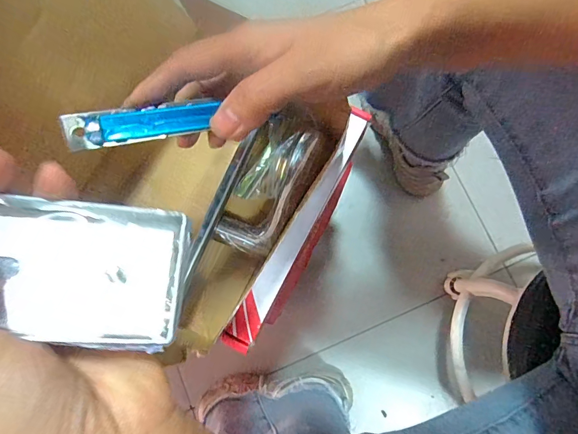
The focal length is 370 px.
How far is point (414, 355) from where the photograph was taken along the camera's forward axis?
65.3cm

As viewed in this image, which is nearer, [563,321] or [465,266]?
[563,321]

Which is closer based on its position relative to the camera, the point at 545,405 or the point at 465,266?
the point at 545,405

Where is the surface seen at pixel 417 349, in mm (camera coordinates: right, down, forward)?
(225, 231, 656)

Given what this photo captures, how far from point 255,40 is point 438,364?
0.639 m

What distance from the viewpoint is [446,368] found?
2.124ft

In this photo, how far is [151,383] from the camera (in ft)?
0.428

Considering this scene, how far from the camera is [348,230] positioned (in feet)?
2.271

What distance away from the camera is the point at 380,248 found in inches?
27.24

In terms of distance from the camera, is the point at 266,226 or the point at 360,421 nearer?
the point at 266,226

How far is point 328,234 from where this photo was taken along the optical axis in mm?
691

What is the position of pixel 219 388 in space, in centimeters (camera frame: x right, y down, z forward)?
(-11.0, 27.3, 59.7)

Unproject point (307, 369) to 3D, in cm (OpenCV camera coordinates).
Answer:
(3.1, 24.9, 61.1)

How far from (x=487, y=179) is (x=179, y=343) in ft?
1.971

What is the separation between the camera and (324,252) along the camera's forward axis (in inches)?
27.19

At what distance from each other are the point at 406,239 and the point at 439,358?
21.2 cm

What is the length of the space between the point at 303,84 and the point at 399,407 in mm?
621

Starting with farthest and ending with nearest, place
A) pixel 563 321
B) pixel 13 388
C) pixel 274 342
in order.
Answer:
pixel 274 342 > pixel 563 321 > pixel 13 388

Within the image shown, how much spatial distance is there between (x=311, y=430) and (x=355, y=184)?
0.448 m

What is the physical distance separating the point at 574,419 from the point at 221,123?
1.206 ft

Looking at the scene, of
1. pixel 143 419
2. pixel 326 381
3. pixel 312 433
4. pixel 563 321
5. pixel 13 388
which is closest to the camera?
pixel 13 388

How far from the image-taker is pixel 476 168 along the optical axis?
0.658m

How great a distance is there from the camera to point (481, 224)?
0.671 meters
